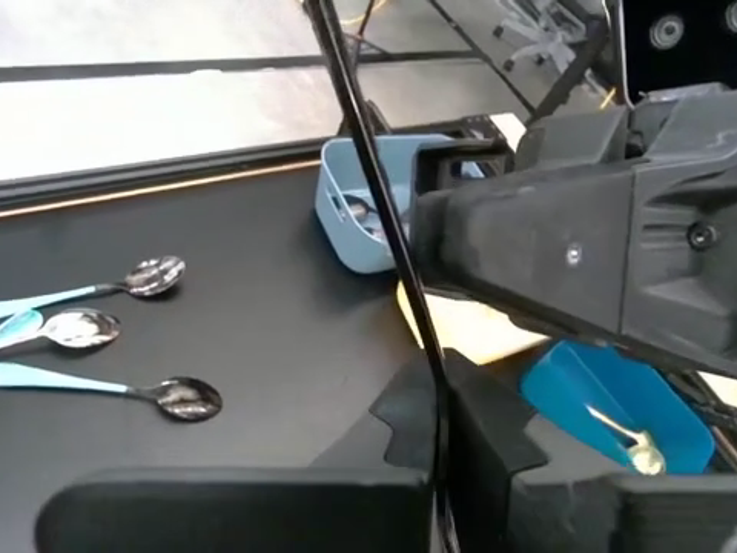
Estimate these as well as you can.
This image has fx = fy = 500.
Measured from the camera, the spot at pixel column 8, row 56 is 1592 mm away.
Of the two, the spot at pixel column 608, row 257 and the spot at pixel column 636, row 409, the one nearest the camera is the spot at pixel column 608, row 257.
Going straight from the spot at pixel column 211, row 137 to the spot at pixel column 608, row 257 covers 1765 mm.
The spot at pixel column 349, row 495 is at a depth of 35 mm.
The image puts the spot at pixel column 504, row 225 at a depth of 82 mm.
